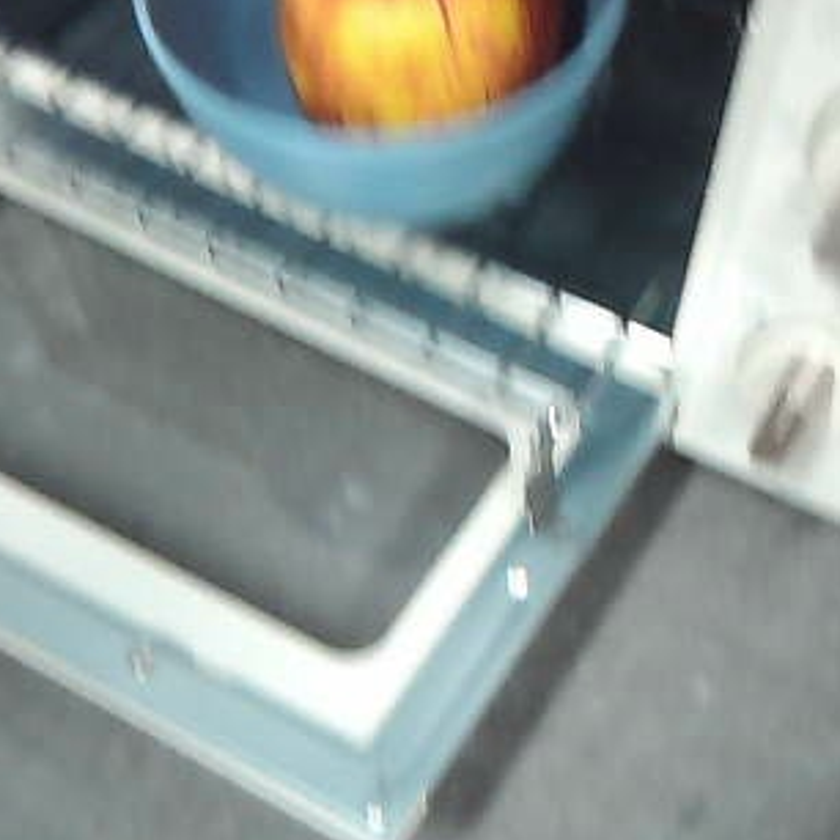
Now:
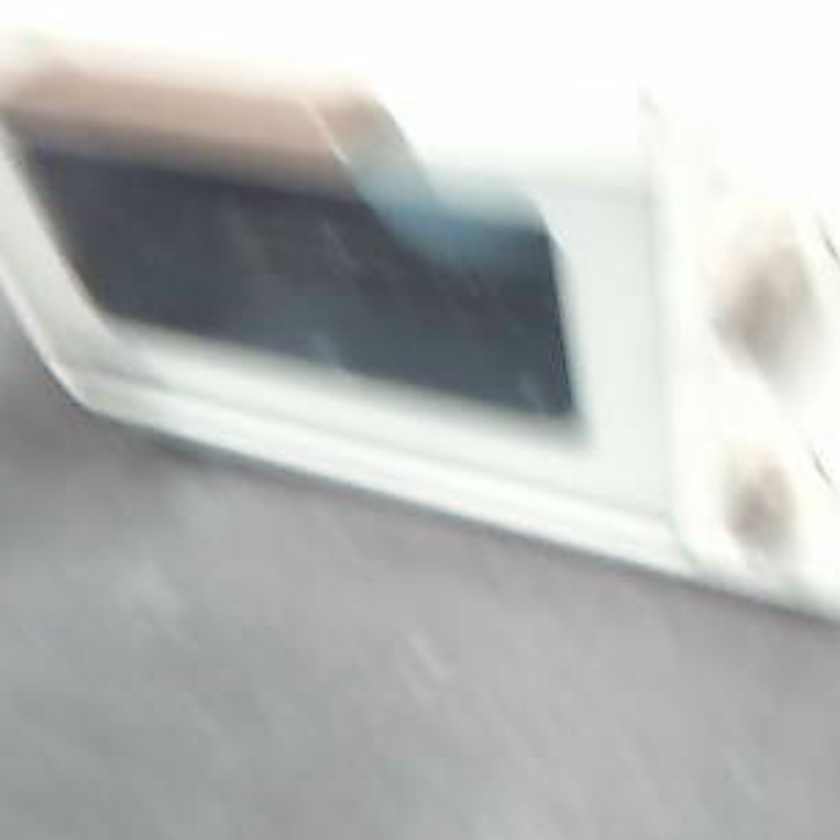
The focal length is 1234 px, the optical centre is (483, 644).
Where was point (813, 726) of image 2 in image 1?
[784, 633]
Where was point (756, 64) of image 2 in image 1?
out of view
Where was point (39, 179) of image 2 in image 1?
out of view
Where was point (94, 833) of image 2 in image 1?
out of view
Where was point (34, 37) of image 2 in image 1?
out of view
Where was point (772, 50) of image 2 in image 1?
out of view
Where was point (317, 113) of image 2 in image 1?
out of view
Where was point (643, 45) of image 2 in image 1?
out of view
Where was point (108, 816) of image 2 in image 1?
out of view
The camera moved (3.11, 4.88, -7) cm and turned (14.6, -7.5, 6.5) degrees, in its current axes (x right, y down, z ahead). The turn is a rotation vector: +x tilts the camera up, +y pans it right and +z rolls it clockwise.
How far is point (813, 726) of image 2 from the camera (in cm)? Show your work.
Same point in image 1: (784, 633)
Lens distortion: small
With the camera's turn undone = (784, 633) rotated by (-14.6, 7.5, -6.5) degrees = (989, 913)
Shift in y = 913 - 726 = 187 px
Pixels from centre = 913 - 644 = 269 px
Depth = (focal length * move down - pixels from centre * move ahead) / shift = (1234 * 4.88 - 269 * (-7)) / 187 = (6021.92 - (-1883)) / 187 = 7904.92 / 187 = 42.3 cm
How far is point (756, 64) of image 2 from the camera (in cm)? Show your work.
Same point in image 1: out of view, so can't triangulate
Estimated depth ≈ 29.2 cm
